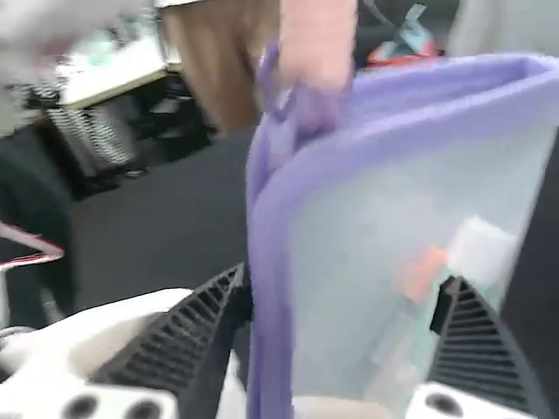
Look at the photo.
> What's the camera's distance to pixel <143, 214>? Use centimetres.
roughly 56.1 cm
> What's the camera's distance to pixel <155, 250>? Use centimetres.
roughly 48.1 cm
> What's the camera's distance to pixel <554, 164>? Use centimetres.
roughly 40.5 cm
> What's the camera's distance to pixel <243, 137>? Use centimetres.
roughly 67.9 cm
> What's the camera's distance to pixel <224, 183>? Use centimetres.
roughly 56.9 cm
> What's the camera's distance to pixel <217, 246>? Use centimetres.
roughly 45.4 cm
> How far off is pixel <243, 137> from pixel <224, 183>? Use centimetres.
roughly 14.1 cm
